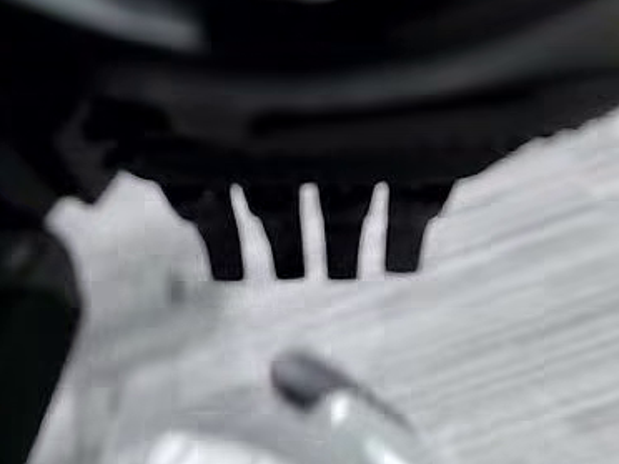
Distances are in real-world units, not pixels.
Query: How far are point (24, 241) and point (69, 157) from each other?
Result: 1.4 cm
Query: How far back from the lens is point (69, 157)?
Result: 7.1 cm
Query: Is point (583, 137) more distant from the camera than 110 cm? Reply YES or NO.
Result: NO
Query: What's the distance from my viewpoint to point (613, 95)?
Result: 6.4 cm
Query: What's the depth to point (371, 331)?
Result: 58.5 cm
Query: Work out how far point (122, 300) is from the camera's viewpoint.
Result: 65.1 cm
